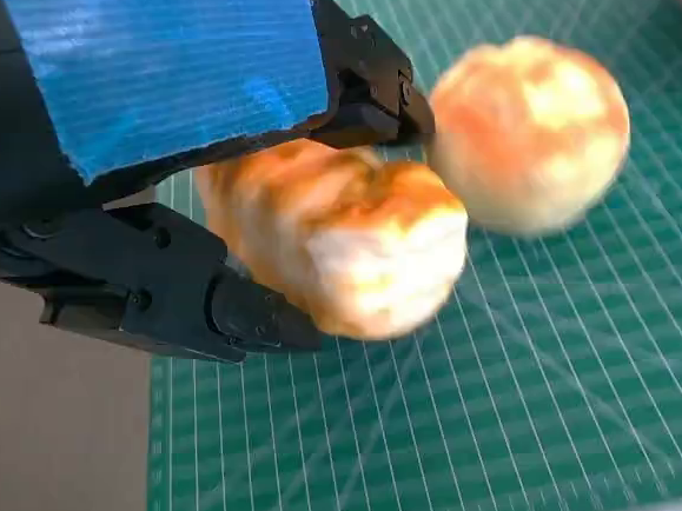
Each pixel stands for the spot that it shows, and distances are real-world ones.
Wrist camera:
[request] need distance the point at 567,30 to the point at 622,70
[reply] 3.8 cm
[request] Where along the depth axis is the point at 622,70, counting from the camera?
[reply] 21.6 cm
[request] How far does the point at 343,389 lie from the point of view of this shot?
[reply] 16.8 cm
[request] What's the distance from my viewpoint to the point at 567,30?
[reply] 23.5 cm
